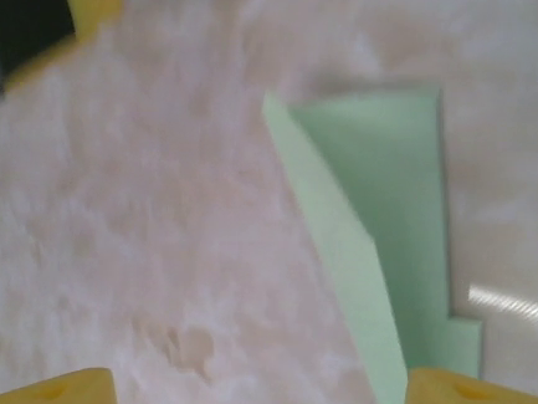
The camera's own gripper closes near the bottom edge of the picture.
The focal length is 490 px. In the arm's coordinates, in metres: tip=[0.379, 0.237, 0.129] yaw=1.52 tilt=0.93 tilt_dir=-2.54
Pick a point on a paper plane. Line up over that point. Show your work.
Paper plane: at (383, 226)
Spot straight below the gripper: (460, 358)
Offset right in the image ≈ -0.028 m
Offset up in the image ≈ 0.055 m
Image right, in the arm's axes = (cos(yaw), sin(yaw)) = (cos(1.52), sin(1.52)) = (0.051, 0.999)
Image up, in the arm's axes = (-sin(yaw), cos(yaw)) = (-0.999, 0.051)
Move = offset right * image right + offset up * image up = -0.028 * (0.051, 0.999) + 0.055 * (-0.999, 0.051) = (-0.056, -0.025) m
Goal = tip + move = (0.379, 0.237) + (-0.056, -0.025) = (0.323, 0.212) m
Length of the move = sqrt((-0.056)^2 + (-0.025)^2) = 0.061 m
Lined up already (within 0.02 m)? 0.061 >= 0.02, so no
